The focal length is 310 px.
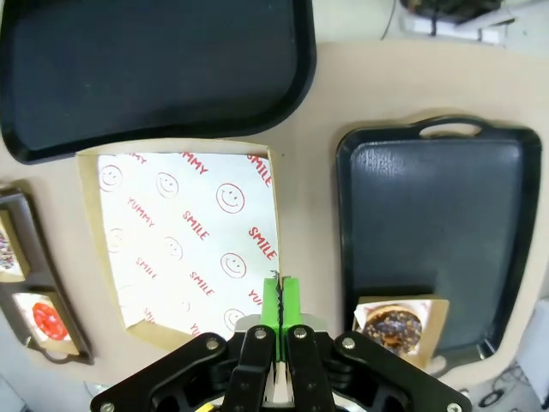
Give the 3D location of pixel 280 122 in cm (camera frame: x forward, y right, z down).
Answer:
(34.3, 0.5, -10.3)

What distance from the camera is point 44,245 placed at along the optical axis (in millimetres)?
448

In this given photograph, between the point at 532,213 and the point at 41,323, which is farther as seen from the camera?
the point at 41,323

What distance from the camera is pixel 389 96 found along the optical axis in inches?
12.84

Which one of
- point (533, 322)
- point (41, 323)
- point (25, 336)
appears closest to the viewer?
point (41, 323)

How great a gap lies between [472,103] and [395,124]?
0.110 metres

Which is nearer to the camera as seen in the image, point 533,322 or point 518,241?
point 518,241

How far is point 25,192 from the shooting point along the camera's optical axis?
0.416 meters

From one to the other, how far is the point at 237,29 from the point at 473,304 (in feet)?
1.662

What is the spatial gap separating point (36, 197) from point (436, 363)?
73.8cm

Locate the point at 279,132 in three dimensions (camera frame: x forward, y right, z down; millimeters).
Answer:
(353, 4, -93)

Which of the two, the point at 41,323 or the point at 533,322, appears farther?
the point at 533,322

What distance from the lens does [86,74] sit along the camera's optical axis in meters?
0.345

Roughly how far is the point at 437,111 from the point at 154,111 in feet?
1.133

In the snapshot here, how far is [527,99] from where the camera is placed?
29.9 cm

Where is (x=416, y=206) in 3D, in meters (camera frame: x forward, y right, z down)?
(0.361, 0.176, -0.008)

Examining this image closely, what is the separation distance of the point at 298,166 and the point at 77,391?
9.520 ft

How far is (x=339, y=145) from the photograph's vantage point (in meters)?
0.322

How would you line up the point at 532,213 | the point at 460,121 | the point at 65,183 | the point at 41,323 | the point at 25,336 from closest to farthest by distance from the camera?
the point at 460,121 < the point at 532,213 < the point at 65,183 < the point at 41,323 < the point at 25,336

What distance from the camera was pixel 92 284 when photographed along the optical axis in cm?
46.4

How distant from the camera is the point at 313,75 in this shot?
32.3 cm

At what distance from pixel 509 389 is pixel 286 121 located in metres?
2.683

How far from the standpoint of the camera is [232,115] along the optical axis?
350 millimetres
